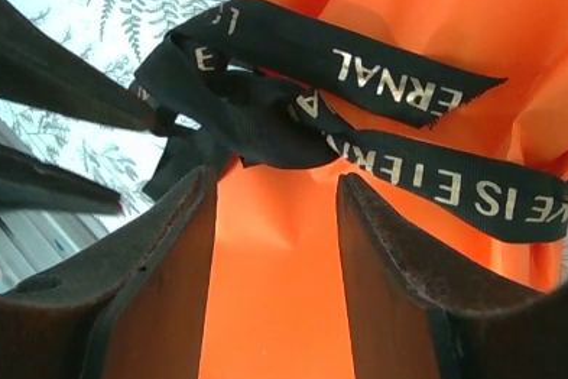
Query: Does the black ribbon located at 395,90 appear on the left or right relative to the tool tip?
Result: right
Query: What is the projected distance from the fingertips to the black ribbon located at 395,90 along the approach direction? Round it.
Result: 4 cm
